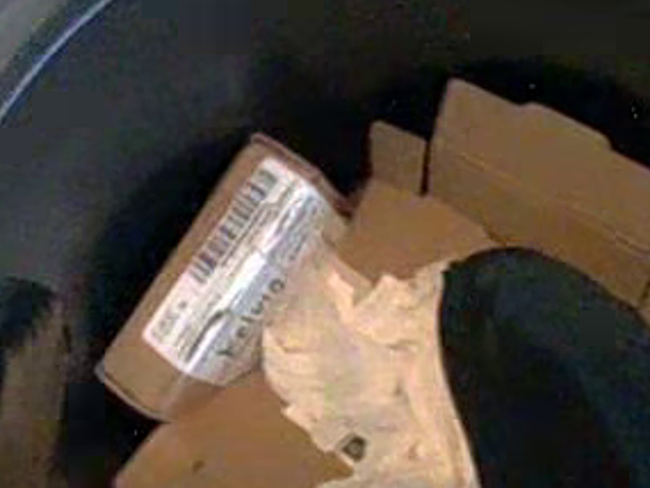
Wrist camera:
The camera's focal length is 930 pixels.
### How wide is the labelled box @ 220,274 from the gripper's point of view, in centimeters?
Close to 4.6 cm.

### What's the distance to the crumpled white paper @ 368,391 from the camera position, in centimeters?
The crumpled white paper @ 368,391 sits about 37.8 cm away.

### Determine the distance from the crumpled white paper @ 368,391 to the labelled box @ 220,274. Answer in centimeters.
Close to 7.7 cm.

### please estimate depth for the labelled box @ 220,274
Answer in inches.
The labelled box @ 220,274 sits about 15.0 in away.

